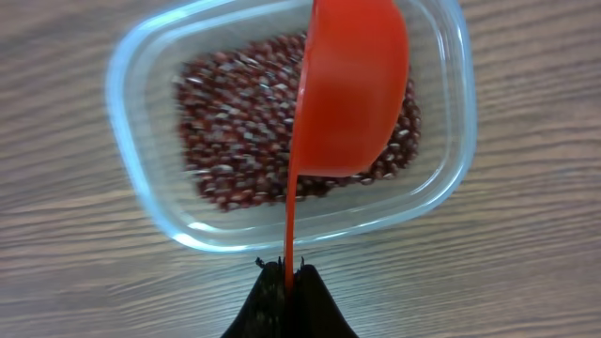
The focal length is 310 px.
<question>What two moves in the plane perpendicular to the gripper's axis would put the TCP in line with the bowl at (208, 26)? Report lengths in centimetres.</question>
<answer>Shift 6 centimetres to the left and 7 centimetres up.</answer>
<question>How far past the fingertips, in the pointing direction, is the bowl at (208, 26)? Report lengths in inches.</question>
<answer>Close to 6 inches.</answer>
